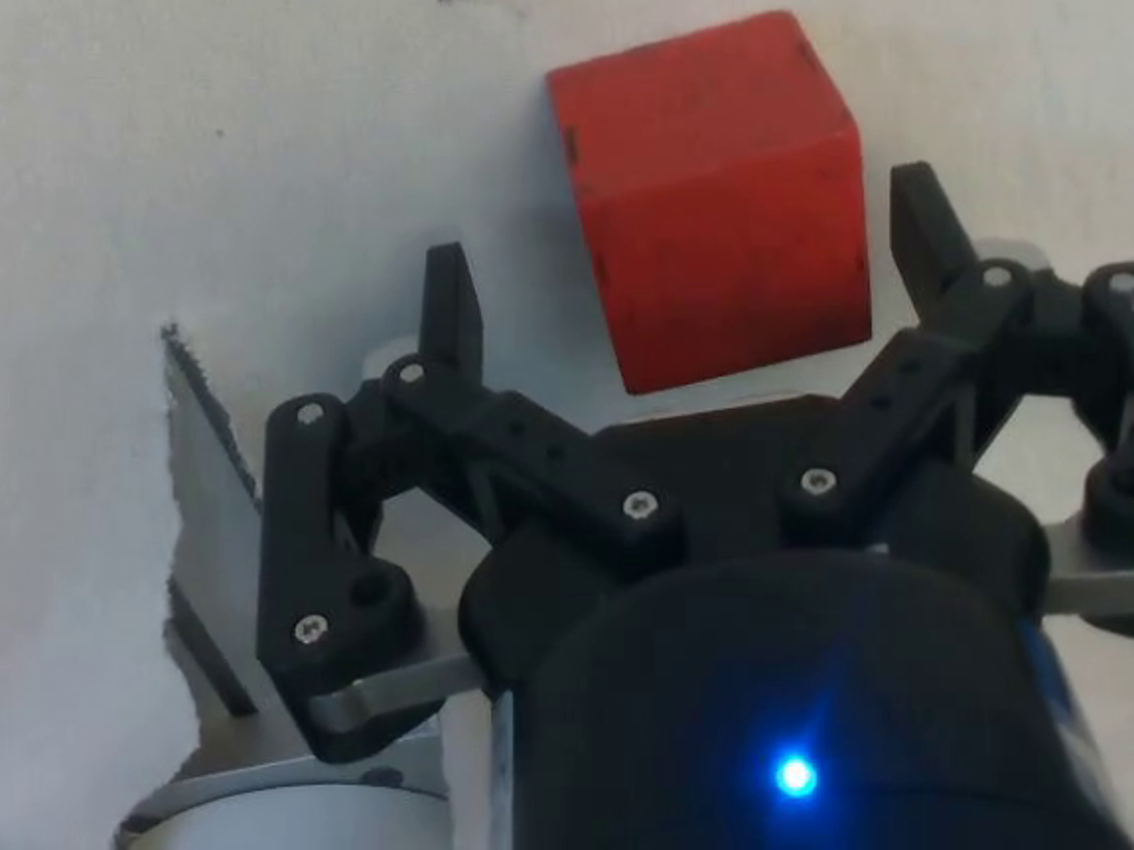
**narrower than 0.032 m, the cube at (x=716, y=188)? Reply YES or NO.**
NO

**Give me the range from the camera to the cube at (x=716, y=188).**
Estimated at 0.205 m.

